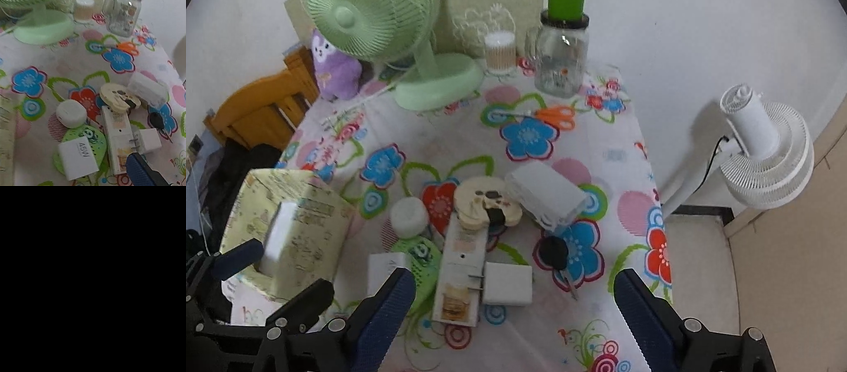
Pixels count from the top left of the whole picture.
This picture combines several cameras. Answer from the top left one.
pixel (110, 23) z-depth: 43.2 cm.
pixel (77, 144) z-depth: 21.7 cm.
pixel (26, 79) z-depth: 30.7 cm.
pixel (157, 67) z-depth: 40.2 cm.
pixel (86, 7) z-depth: 41.0 cm.
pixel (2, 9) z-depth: 40.7 cm.
